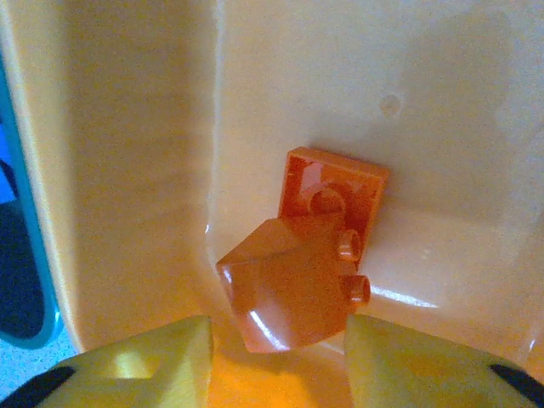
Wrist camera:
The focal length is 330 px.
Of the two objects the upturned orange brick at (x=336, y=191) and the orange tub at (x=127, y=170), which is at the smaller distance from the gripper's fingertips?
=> upturned orange brick
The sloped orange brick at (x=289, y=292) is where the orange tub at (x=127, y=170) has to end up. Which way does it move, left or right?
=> right
